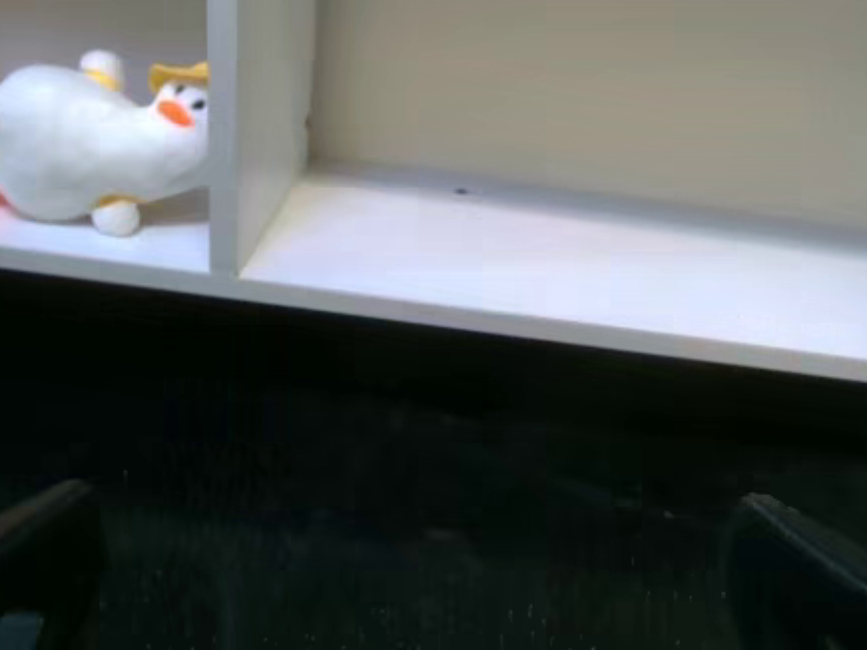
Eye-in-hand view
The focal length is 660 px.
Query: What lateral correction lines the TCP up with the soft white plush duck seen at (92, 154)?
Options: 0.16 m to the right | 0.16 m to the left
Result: 0.16 m to the left
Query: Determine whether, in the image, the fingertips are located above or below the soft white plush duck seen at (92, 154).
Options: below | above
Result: below
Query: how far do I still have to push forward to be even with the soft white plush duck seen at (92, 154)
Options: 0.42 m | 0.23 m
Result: 0.23 m
